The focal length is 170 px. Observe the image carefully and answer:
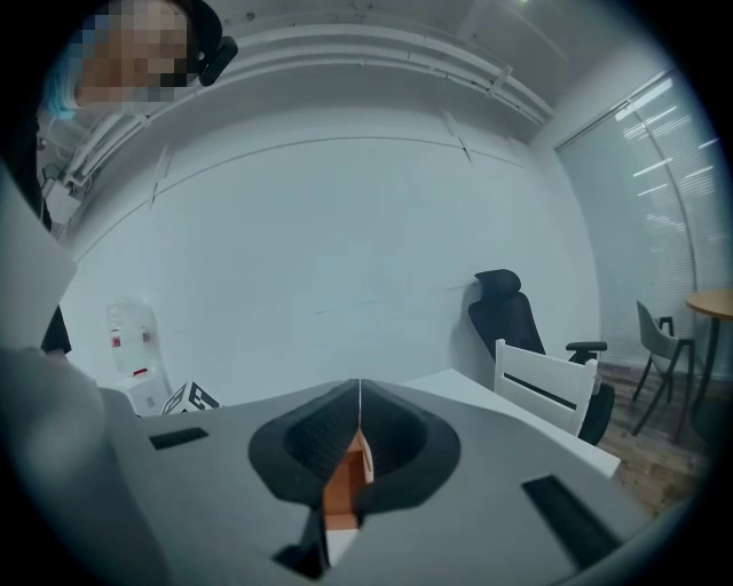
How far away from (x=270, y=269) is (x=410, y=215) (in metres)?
0.808

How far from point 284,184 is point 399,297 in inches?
35.22

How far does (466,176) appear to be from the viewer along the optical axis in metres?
1.019

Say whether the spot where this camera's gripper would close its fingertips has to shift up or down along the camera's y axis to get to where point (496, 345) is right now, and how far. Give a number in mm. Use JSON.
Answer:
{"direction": "down", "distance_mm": 135}

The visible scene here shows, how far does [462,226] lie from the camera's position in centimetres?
96.9

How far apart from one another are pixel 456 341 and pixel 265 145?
1.716 m

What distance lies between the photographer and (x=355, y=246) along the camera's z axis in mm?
863

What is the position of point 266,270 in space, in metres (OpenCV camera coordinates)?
(-0.493, -0.115, 0.792)

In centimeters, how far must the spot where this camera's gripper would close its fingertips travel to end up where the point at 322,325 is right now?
74.1

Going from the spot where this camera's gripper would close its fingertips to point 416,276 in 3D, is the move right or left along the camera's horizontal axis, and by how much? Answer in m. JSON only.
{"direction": "right", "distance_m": 0.281}

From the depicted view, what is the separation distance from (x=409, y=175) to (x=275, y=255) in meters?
0.926

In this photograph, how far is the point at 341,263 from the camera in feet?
2.780

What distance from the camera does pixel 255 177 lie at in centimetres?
81.2

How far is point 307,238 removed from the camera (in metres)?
0.832

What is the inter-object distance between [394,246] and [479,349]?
81.0cm

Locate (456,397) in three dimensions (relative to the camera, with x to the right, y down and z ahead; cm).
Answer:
(26.8, 30.6, 42.8)

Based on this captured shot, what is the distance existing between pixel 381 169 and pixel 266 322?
3.550ft

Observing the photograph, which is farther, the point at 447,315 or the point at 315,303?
the point at 447,315

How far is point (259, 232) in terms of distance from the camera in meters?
0.798

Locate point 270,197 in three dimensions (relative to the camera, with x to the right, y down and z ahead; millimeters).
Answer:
(-522, -534, 818)

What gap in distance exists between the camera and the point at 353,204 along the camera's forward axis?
87.8 cm

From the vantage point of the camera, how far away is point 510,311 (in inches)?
32.05

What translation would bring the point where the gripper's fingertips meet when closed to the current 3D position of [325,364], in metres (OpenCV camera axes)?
(-0.185, 0.295, 0.694)

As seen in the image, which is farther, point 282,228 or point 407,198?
point 407,198
